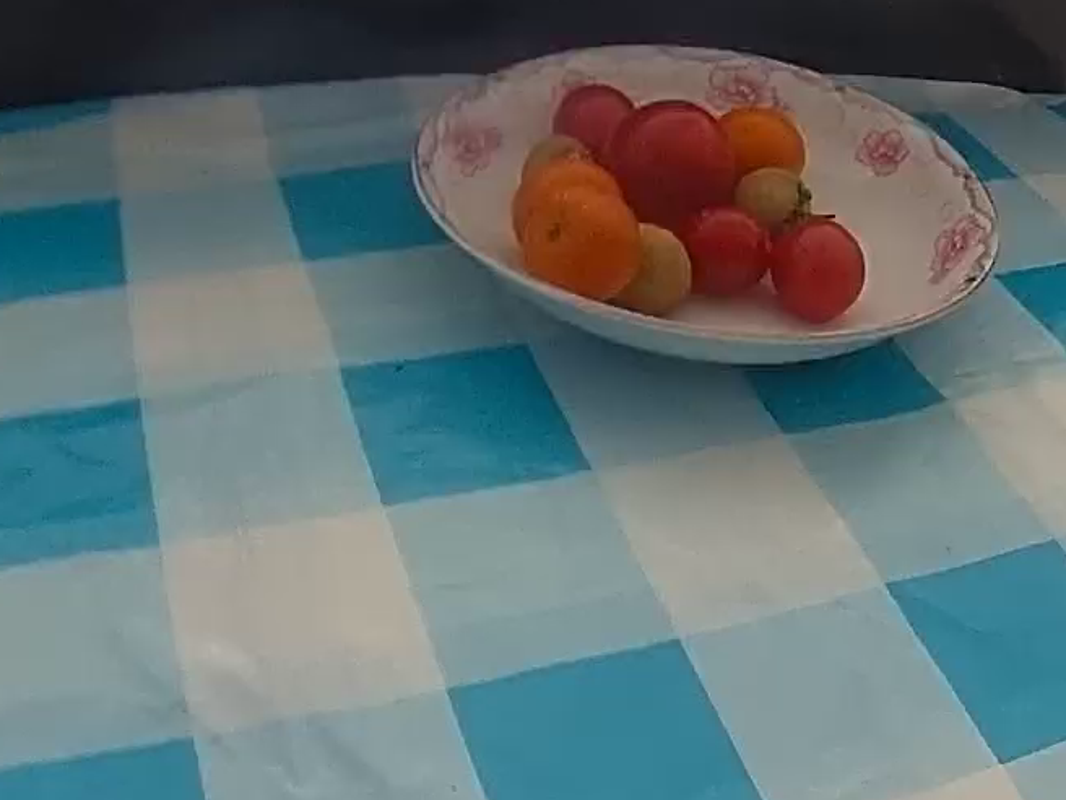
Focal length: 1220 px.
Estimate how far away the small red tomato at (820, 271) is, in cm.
34.9
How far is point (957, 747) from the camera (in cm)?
25.9
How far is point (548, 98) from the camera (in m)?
0.40
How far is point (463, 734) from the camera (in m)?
0.25
